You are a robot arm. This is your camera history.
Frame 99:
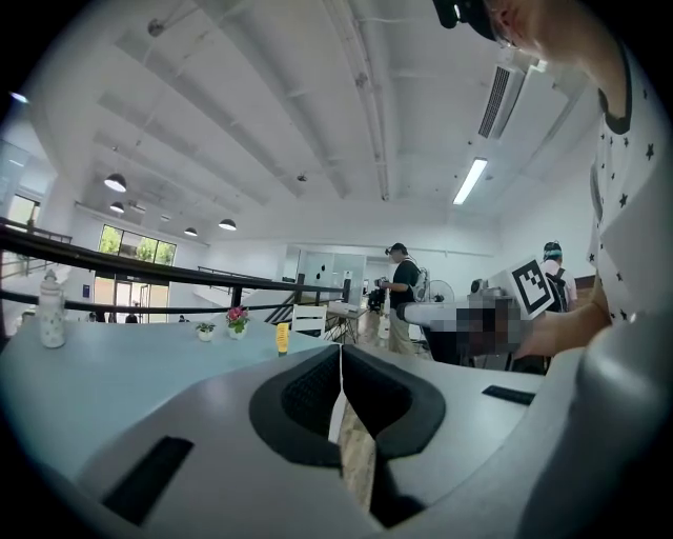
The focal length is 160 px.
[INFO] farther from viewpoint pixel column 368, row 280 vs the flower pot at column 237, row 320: pixel column 368, row 280
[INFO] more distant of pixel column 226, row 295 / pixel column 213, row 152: pixel column 226, row 295
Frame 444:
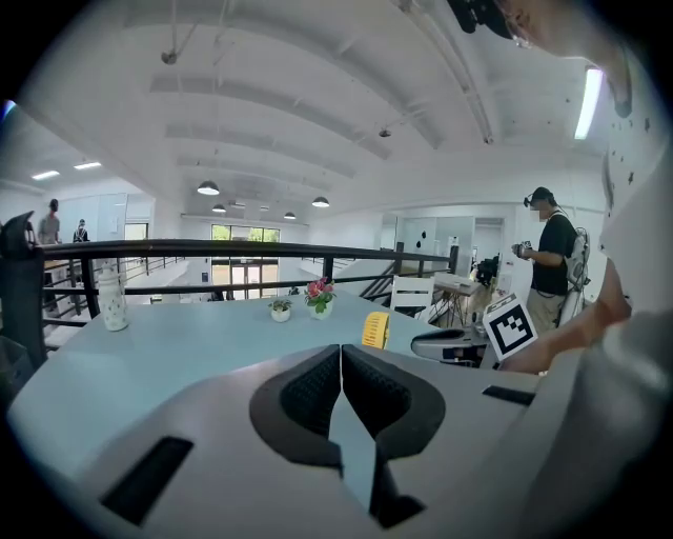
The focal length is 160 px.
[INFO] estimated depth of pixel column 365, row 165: 4.51 m
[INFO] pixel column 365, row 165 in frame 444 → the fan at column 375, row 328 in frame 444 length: 5.48 m
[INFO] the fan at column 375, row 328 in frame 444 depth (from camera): 0.28 m
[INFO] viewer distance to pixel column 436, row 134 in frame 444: 2.41 m
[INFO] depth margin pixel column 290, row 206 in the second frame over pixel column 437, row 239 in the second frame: 2.22 m
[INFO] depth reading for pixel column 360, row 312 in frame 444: 0.67 m
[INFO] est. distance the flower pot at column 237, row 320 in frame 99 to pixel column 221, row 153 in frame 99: 4.33 m
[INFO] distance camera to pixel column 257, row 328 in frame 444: 0.45 m
